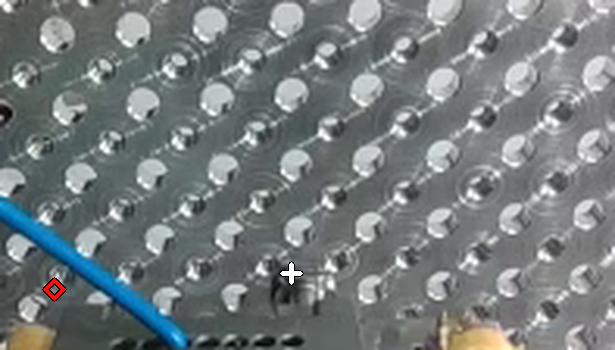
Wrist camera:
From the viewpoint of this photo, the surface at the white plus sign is 273 millimeters away.
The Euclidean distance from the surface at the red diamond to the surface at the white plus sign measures 70 millimeters.
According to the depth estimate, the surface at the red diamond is 272 millimeters from the camera.
